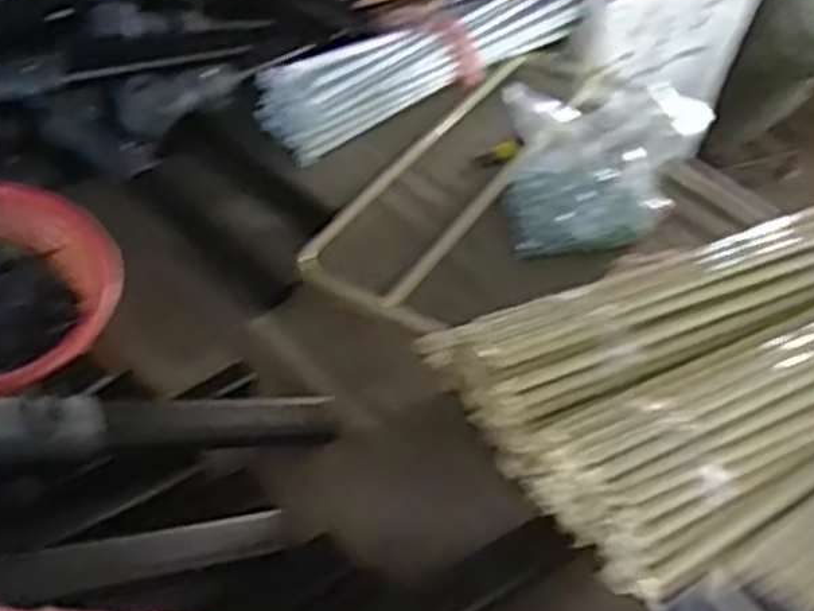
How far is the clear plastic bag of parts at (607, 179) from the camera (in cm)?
113.8
